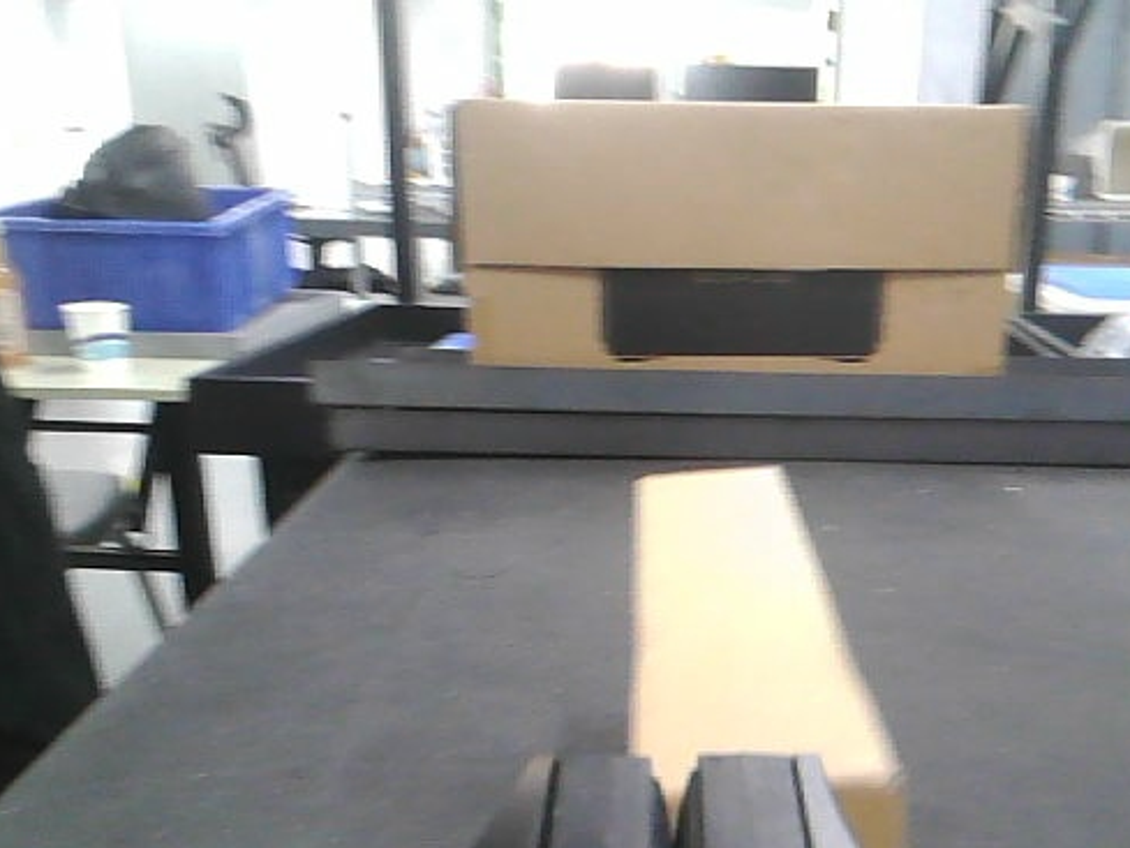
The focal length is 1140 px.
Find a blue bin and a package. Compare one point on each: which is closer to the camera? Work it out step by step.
Blue bin: pixel (183, 276), depth ≈ 157.7 cm
Package: pixel (696, 236), depth ≈ 95.7 cm
Compare the depths: 95.7 < 157.7
Closer: package
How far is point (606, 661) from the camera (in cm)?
62.4
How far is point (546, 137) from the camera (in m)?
0.927
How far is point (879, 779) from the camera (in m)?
0.238
